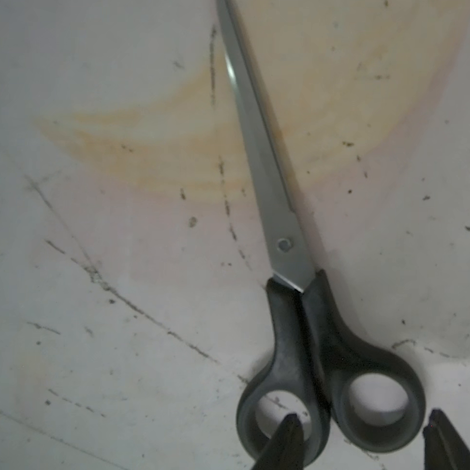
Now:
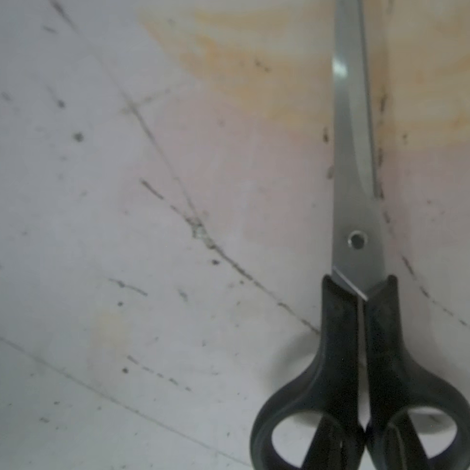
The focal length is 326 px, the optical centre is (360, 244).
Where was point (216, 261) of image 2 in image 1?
[112, 300]
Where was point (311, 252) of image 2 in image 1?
[187, 286]
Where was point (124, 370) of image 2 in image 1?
[47, 402]
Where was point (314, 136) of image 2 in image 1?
[173, 195]
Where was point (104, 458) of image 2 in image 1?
out of view
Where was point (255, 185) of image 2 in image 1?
[134, 236]
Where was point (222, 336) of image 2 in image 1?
[126, 365]
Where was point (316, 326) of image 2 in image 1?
[202, 349]
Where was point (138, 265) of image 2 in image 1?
[49, 308]
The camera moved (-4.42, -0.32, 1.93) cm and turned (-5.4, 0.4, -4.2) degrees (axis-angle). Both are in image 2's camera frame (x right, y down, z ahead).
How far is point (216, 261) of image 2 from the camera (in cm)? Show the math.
Same point in image 1: (112, 300)
Lens distortion: small
With the camera's turn undone = (112, 300) rotated by (5.4, -0.4, 4.2) degrees = (108, 251)
Shift in x = 108 − 216 = -108 px
Pixels from centre = 108 − 360 = -252 px
Depth = (focal length × move right − pixels from centre × move ahead) / shift = (326 × (-4.42) − (-252) × 1.93) / (-108) = (-1440.92 − (-486.36)) / (-108) = -954.56 / (-108) = 8.8 cm
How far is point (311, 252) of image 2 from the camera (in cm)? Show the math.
Same point in image 1: (187, 286)
Lens distortion: small
With the camera's turn undone = (187, 286) rotated by (5.4, -0.4, 4.2) degrees = (184, 242)
Shift in x = 184 − 311 = -127 px
Pixels from centre = 184 − 360 = -176 px
Depth = (focal length × move right − pixels from centre × move ahead) / shift = (326 × (-4.42) − (-176) × 1.93) / (-127) = (-1440.92 − (-339.68)) / (-127) = -1101.24 / (-127) = 8.7 cm
